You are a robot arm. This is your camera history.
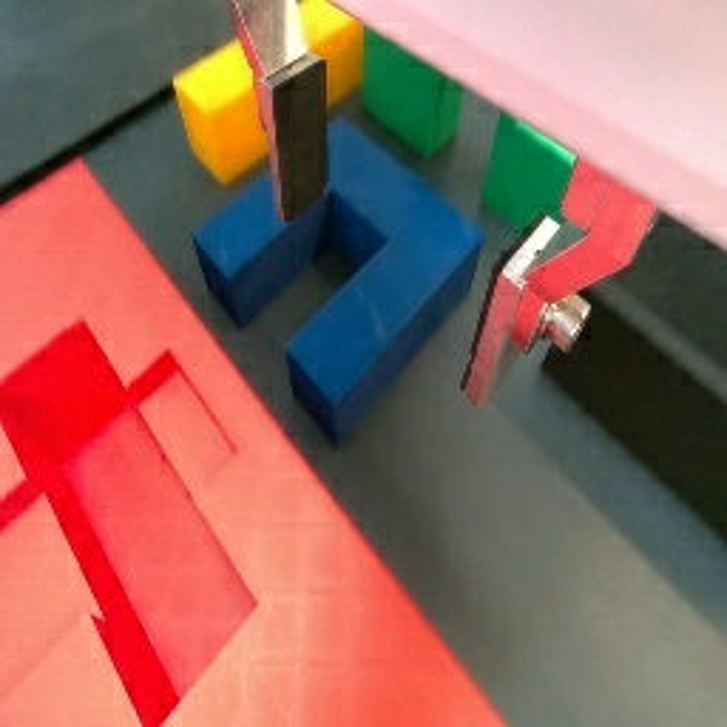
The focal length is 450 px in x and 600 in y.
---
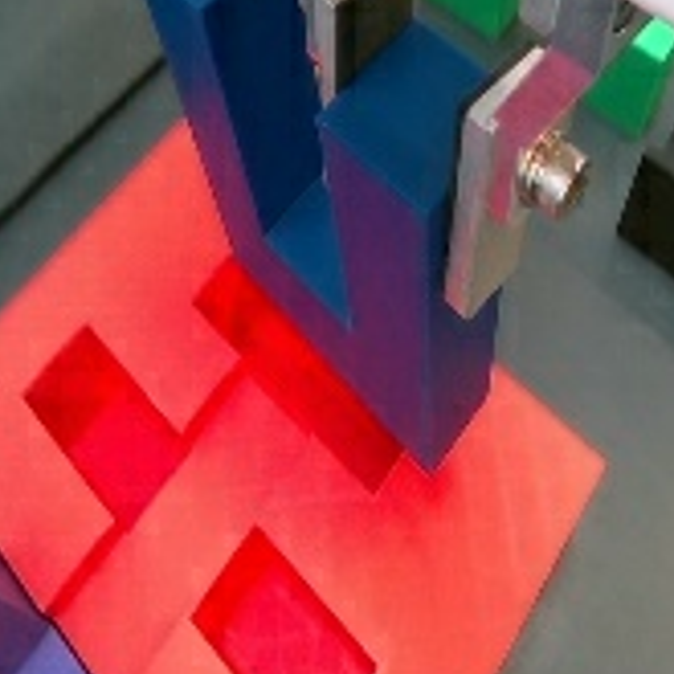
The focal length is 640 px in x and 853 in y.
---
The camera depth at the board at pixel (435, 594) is 22.6 cm.
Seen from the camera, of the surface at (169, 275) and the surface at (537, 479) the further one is the surface at (169, 275).
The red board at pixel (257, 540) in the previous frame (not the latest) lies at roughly 12.7 cm from the camera.
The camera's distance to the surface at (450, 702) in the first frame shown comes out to 11.1 cm.
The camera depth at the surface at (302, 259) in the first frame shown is 23.5 cm.
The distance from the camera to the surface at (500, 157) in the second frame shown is 11.5 cm.
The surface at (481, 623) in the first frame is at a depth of 16.8 cm.
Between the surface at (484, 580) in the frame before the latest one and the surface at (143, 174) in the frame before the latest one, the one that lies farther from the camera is the surface at (143, 174) in the frame before the latest one.
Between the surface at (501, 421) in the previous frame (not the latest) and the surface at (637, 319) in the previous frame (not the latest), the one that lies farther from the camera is the surface at (501, 421) in the previous frame (not the latest).
